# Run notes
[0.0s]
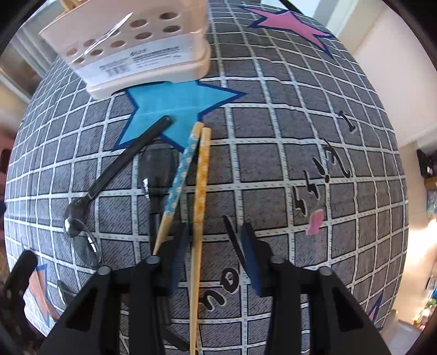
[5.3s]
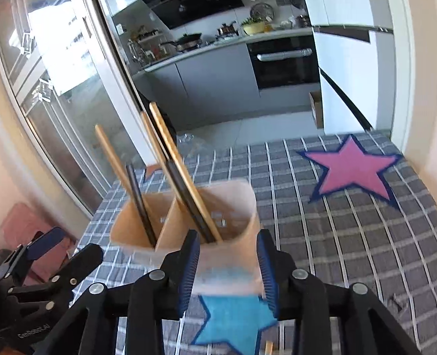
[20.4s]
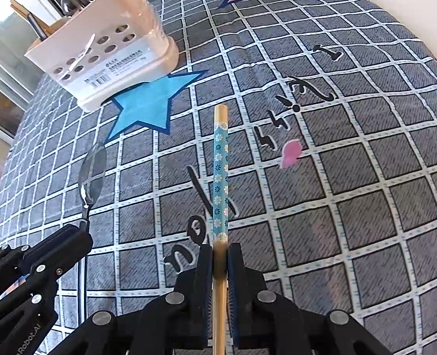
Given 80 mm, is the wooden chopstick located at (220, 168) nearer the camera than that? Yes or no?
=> No
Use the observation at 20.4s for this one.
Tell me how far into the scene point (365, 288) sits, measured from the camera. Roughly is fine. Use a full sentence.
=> The depth of point (365, 288) is 113 mm.
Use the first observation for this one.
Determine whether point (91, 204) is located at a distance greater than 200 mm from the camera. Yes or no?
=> No
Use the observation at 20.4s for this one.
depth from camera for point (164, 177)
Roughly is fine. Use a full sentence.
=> The distance between the lens and point (164, 177) is 195 mm.
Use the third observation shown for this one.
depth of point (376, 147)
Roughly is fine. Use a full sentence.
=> The camera's distance to point (376, 147) comes out to 148 mm.
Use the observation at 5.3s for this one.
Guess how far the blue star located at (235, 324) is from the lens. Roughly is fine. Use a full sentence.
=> Relative to the camera, the blue star located at (235, 324) sits at a depth of 202 mm.
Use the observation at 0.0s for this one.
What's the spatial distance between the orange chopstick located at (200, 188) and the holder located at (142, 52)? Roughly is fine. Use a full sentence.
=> From the orange chopstick located at (200, 188) to the holder located at (142, 52) it is 136 mm.
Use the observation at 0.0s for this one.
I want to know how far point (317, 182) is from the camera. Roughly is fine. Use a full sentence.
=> From where the picture was taken, point (317, 182) is about 131 mm away.
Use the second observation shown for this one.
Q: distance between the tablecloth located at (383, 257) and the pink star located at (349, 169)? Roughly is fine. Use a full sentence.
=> The estimated distance from the pink star located at (349, 169) to the tablecloth located at (383, 257) is 186 mm.
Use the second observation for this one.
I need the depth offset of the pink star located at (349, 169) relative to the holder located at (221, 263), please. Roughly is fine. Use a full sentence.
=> The depth gap between the holder located at (221, 263) and the farther pink star located at (349, 169) is 158 mm.
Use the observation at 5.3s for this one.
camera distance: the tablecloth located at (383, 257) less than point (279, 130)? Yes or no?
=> Yes
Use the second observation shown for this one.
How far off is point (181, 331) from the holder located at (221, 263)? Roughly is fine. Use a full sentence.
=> The direct distance between the holder located at (221, 263) and point (181, 331) works out to 138 mm.
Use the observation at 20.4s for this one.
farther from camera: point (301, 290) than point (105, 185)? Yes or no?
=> No
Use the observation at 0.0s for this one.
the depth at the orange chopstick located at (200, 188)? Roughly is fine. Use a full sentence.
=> The picture puts the orange chopstick located at (200, 188) at a depth of 124 mm.
